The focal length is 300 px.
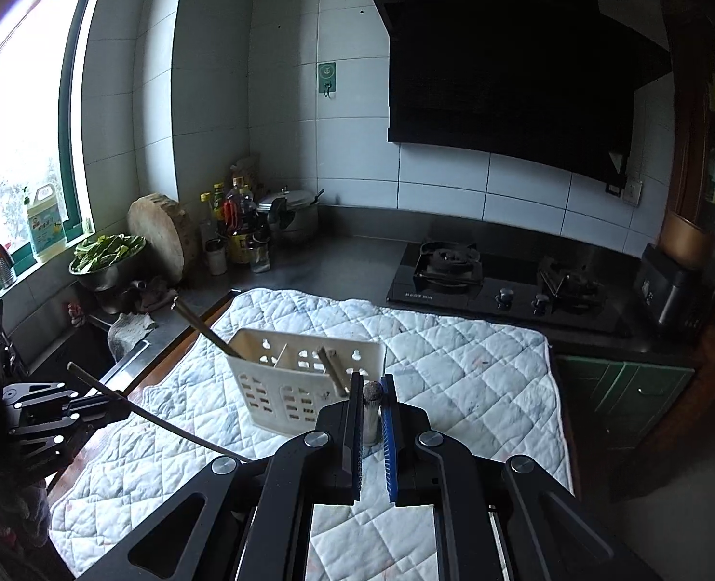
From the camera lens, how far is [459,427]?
0.385 meters

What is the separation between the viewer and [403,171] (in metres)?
1.022

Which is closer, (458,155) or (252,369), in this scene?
(252,369)

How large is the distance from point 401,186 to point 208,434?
98.9 centimetres

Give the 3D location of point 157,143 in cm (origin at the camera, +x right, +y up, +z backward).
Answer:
(-68.1, 51.2, -75.3)

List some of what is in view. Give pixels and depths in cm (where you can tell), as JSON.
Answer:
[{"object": "gas hob", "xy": [504, 284]}, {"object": "round wooden board", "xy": [159, 236], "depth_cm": 72.3}, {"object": "white plastic utensil holder", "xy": [304, 385], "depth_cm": 31.4}]

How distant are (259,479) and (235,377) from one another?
312mm

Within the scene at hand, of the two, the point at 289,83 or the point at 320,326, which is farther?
the point at 289,83

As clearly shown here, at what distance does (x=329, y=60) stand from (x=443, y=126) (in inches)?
20.18

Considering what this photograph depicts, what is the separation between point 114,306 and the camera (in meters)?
0.676

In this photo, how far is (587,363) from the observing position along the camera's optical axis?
577 mm

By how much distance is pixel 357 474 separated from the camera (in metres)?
0.068

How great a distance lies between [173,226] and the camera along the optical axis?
681 mm

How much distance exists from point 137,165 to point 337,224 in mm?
854

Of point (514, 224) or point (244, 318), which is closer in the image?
point (244, 318)

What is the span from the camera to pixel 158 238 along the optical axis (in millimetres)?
733

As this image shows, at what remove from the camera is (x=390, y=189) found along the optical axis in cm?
107.0

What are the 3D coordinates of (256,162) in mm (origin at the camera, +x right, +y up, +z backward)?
(-433, 553, -1141)
